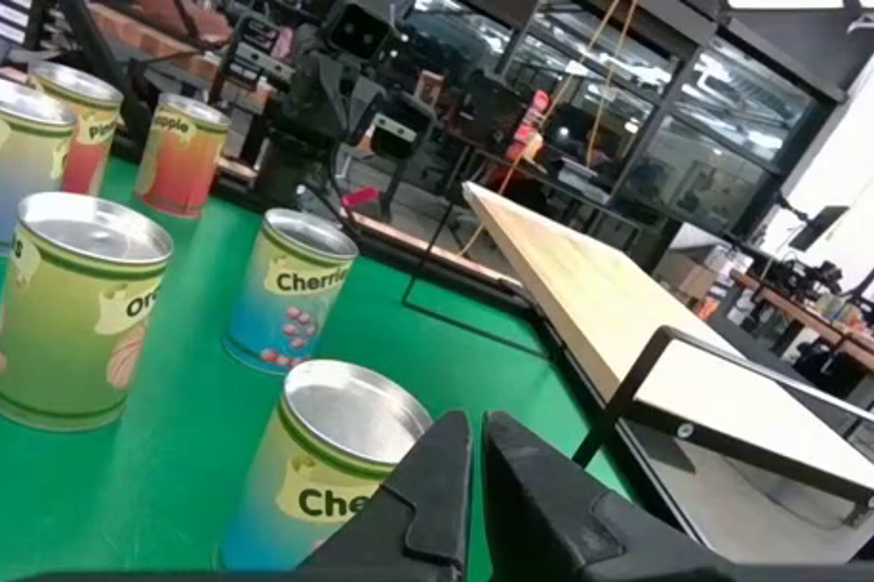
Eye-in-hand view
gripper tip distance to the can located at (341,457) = 132 mm.
